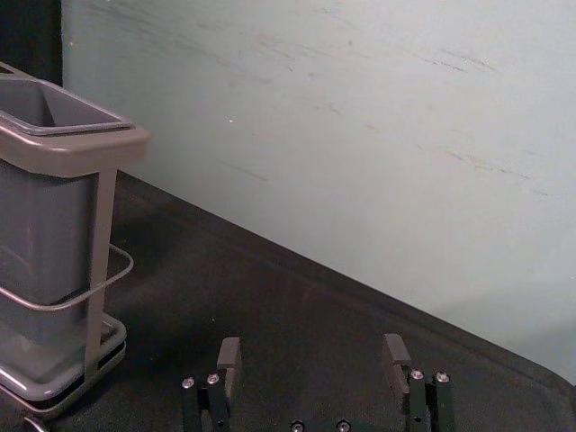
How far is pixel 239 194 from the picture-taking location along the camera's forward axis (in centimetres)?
80.1

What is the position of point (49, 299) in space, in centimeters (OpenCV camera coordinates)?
(-12.0, 4.2, 17.7)

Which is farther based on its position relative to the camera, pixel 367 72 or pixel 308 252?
pixel 308 252

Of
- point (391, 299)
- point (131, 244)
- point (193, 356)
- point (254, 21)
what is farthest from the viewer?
point (254, 21)

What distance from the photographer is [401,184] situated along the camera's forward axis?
0.679 meters

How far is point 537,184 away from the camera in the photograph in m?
0.604

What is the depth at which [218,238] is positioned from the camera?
0.419m

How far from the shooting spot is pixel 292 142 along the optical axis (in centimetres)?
71.6

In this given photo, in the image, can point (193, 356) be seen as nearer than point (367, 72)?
Yes

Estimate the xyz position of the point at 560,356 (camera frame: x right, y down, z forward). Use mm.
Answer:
(553, 284, 712)

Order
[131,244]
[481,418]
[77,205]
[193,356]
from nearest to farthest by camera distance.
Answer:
1. [77,205]
2. [193,356]
3. [481,418]
4. [131,244]

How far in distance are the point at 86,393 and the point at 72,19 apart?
2.719 feet

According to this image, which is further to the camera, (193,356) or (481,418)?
(481,418)

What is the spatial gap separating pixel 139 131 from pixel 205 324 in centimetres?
20.2

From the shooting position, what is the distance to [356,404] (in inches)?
11.52

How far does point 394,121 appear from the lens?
0.640 meters

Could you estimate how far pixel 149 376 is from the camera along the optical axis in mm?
263

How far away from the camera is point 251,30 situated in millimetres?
655

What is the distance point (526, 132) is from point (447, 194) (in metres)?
0.159

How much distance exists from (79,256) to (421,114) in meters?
0.594

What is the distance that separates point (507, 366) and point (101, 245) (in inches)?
16.44

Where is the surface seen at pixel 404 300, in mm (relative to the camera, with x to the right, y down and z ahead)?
(256, 182, 773)

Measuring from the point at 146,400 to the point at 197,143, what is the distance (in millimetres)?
620
